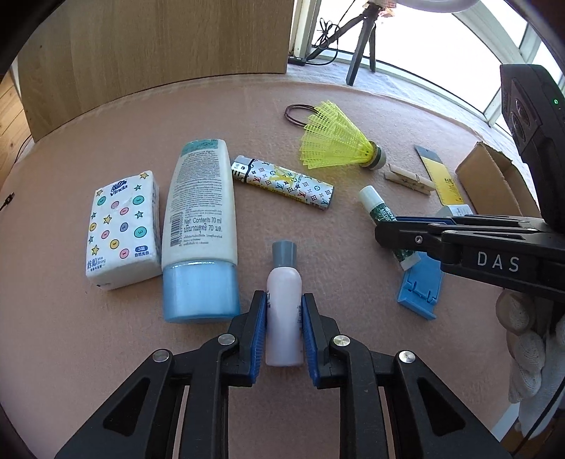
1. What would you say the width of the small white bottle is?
Approx. 1.8 centimeters
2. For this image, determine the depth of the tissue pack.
Approx. 10.6 centimeters
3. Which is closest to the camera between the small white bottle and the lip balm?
The small white bottle
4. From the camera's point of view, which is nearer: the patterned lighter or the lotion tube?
The lotion tube
